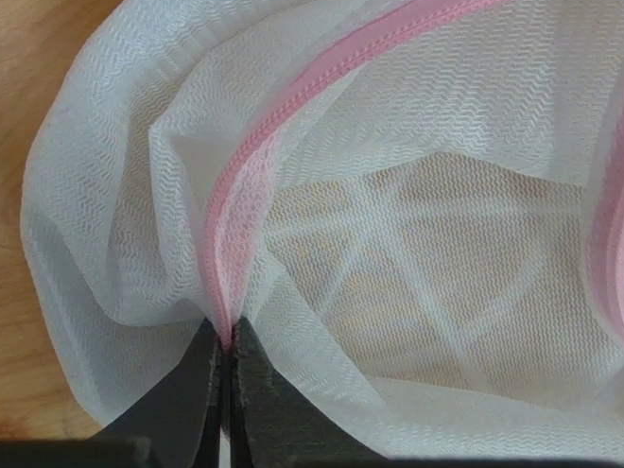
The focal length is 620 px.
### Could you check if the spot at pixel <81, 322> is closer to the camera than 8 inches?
yes

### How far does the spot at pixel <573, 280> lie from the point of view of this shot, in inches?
6.5 inches

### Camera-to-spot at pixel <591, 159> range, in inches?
5.8 inches

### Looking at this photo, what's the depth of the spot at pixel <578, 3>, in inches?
5.3 inches

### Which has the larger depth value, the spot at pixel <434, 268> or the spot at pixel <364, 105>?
the spot at pixel <434, 268>

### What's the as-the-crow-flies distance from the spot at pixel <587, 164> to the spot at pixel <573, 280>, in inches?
1.3 inches

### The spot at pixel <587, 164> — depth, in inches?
5.8 inches

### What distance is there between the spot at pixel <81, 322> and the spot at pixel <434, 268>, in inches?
3.4 inches

